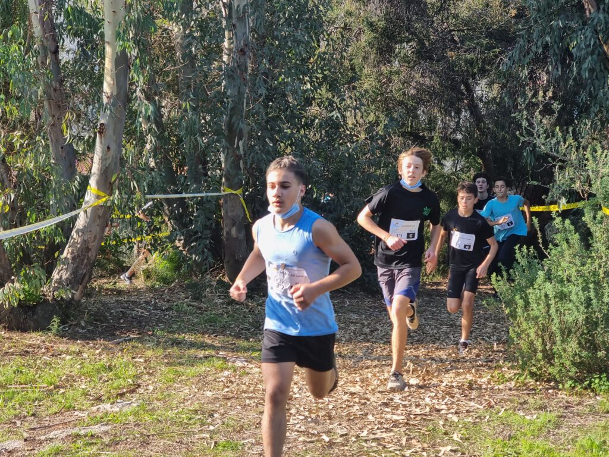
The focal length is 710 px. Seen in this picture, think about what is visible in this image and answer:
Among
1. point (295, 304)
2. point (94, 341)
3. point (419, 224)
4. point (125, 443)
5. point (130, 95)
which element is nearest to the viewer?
point (295, 304)

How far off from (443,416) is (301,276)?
1987mm

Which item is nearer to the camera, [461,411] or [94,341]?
[461,411]

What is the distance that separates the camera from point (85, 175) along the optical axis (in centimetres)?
854

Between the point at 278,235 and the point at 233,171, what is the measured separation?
566cm

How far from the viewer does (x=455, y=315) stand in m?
9.88

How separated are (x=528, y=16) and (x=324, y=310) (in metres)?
9.08

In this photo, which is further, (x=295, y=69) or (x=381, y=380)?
(x=295, y=69)

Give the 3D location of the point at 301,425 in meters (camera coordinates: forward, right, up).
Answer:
(5.09, -0.02, -1.42)

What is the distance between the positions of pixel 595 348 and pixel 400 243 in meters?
1.78

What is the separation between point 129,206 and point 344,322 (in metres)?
3.10

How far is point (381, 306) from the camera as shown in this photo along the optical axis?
10461 mm

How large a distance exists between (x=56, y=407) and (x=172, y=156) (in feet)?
17.7

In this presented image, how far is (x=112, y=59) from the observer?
7656 mm

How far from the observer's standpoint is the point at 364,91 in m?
11.3

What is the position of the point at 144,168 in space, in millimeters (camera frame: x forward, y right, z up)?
(8922, -2017, 762)

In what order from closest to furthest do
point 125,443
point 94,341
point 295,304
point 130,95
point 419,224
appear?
point 295,304 < point 125,443 < point 419,224 < point 94,341 < point 130,95

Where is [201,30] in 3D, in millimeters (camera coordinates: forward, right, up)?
(9547, -1386, 2672)

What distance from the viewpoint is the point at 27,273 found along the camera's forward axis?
7500 millimetres

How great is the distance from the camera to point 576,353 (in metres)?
5.61

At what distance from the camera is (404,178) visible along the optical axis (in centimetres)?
640

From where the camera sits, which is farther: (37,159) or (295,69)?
(295,69)

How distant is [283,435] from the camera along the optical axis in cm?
376
